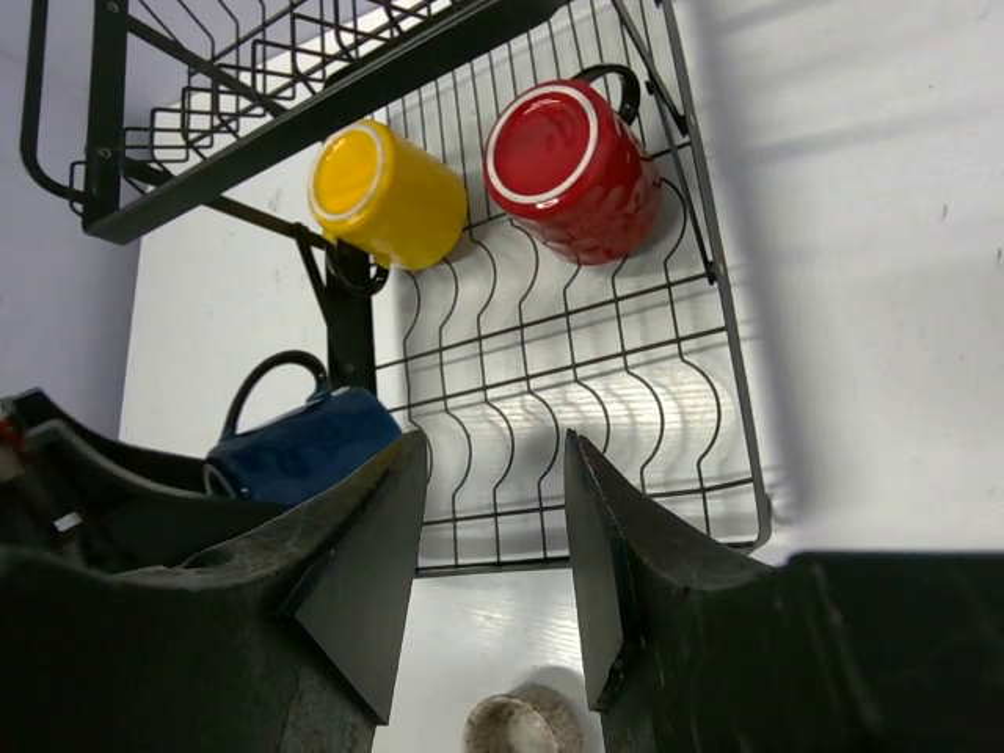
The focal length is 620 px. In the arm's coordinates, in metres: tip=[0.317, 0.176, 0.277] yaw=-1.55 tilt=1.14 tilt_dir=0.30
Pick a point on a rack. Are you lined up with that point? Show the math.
Rack: at (507, 345)
Spot straight below the gripper: (733, 475)
Offset right in the picture ≈ -0.157 m
Offset up in the picture ≈ 0.097 m
Picture right, in the arm's axes = (cos(yaw), sin(yaw)) = (cos(-1.55), sin(-1.55)) = (0.021, -1.000)
Picture up, in the arm's axes = (-sin(yaw), cos(yaw)) = (1.000, 0.021)
Move = offset right × picture right + offset up × picture up = -0.157 × (0.021, -1.000) + 0.097 × (1.000, 0.021) = (0.094, 0.159) m
New position = tip + move = (0.317, 0.176) + (0.094, 0.159) = (0.411, 0.335) m
Distance to move = √(0.094² + 0.159²) = 0.185 m
Lined up (within 0.02 m)? 0.185 ≥ 0.02, so no
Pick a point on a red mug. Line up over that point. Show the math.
Red mug: at (570, 171)
Spot straight below the gripper: (733, 475)
Offset right in the picture ≈ -0.052 m
Offset up in the picture ≈ 0.159 m
Picture right, in the arm's axes = (cos(yaw), sin(yaw)) = (cos(-1.55), sin(-1.55)) = (0.021, -1.000)
Picture up, in the arm's axes = (-sin(yaw), cos(yaw)) = (1.000, 0.021)
Move = offset right × picture right + offset up × picture up = -0.052 × (0.021, -1.000) + 0.159 × (1.000, 0.021) = (0.158, 0.055) m
New position = tip + move = (0.317, 0.176) + (0.158, 0.055) = (0.475, 0.231) m
Distance to move = √(0.158² + 0.055²) = 0.167 m
Lined up to begin with (within 0.02 m)? 0.167 ≥ 0.02, so no
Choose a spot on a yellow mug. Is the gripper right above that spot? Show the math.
Yellow mug: at (385, 196)
Spot straight below the gripper: (733, 475)
Offset right in the picture ≈ -0.189 m
Offset up in the picture ≈ 0.182 m
Picture right, in the arm's axes = (cos(yaw), sin(yaw)) = (cos(-1.55), sin(-1.55)) = (0.021, -1.000)
Picture up, in the arm's axes = (-sin(yaw), cos(yaw)) = (1.000, 0.021)
Move = offset right × picture right + offset up × picture up = -0.189 × (0.021, -1.000) + 0.182 × (1.000, 0.021) = (0.178, 0.193) m
New position = tip + move = (0.317, 0.176) + (0.178, 0.193) = (0.495, 0.369) m
Distance to move = √(0.178² + 0.193²) = 0.263 m
Lined up (within 0.02 m)? 0.263 ≥ 0.02, so no
